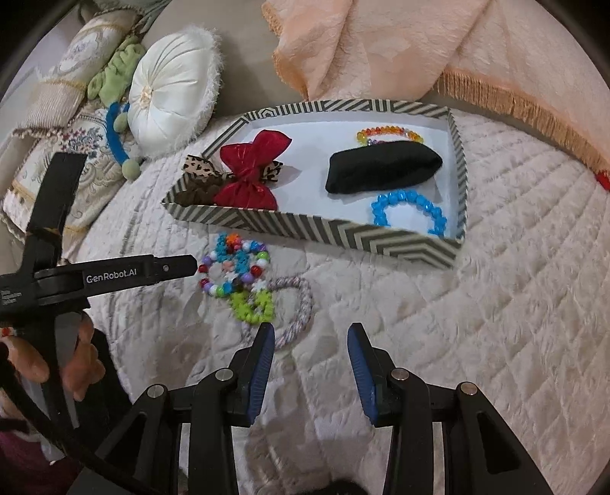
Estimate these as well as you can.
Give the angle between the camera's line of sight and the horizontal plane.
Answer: About 50°
